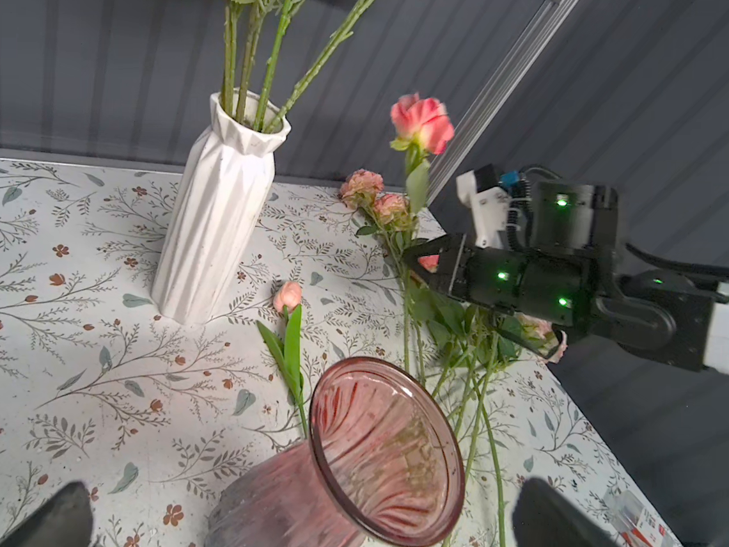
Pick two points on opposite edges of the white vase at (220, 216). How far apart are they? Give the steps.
Real size ≈ 7.6 cm
Edges: (176, 200), (253, 228)
Apparent size = sqrt((253 - 176)^2 + (228 - 200)^2) = 82 px
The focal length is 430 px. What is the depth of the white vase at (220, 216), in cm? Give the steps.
Distance from the camera = focal length * real size / apparent size = 430 * 7.6 / 82 = 39.9 cm
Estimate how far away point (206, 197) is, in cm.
38.4
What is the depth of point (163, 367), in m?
0.447
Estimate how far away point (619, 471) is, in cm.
64.0
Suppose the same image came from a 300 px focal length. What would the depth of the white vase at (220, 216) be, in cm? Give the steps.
Distance from the camera = focal length * real size / apparent size = 300 * 7.6 / 82 = 27.8 cm
